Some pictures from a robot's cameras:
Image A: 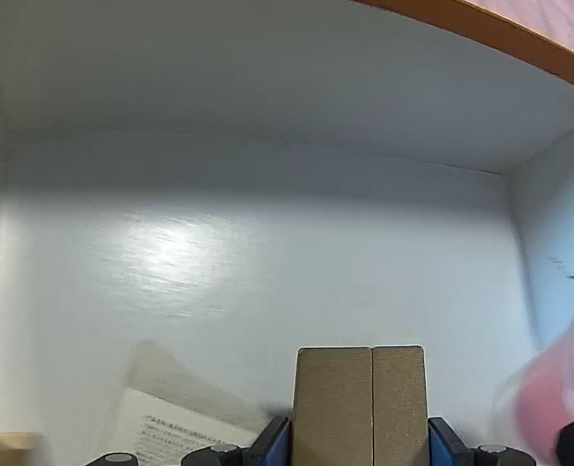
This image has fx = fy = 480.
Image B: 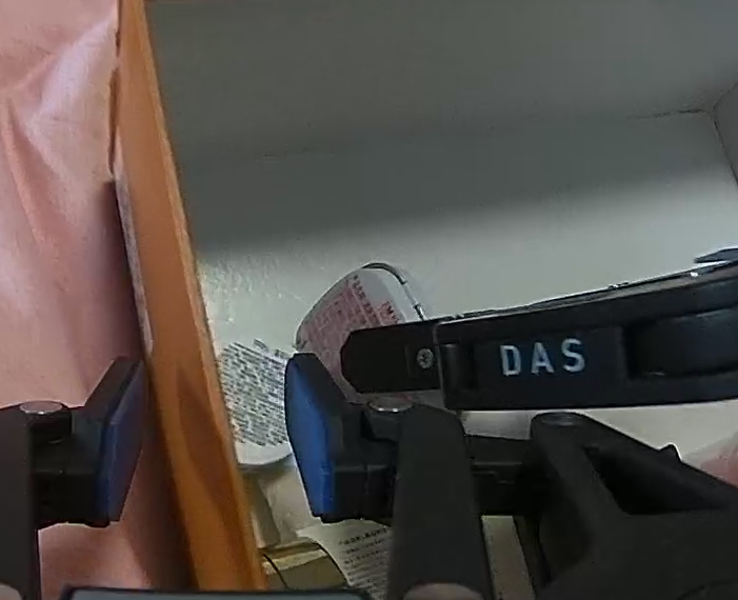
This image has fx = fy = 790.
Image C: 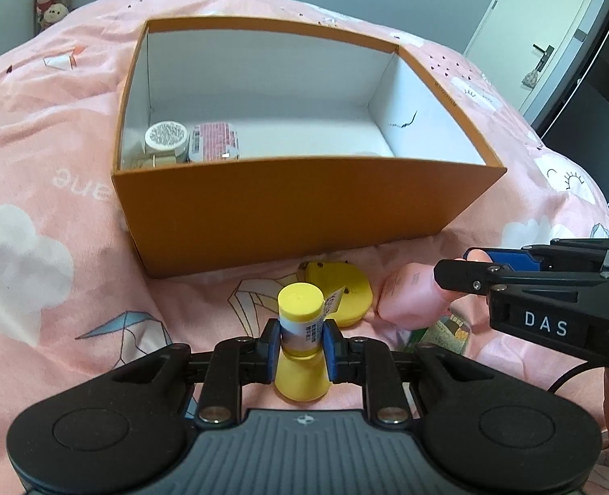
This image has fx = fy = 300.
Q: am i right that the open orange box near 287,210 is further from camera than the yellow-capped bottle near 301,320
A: yes
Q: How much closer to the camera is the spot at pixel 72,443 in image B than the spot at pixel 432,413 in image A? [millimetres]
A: 115 millimetres
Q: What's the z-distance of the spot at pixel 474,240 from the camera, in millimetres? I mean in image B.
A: around 304 millimetres
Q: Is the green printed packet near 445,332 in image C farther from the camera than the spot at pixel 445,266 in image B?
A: no
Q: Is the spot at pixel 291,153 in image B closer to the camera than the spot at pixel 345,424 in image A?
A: no
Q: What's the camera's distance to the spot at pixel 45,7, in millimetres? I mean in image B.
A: around 274 millimetres
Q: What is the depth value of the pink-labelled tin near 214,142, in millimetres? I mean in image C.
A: around 267 millimetres
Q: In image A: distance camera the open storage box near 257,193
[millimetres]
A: around 232 millimetres
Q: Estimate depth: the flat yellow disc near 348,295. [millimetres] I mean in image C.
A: around 233 millimetres
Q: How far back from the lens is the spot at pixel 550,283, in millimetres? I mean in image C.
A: around 101 millimetres
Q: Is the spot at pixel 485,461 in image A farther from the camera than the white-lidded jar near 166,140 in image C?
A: no
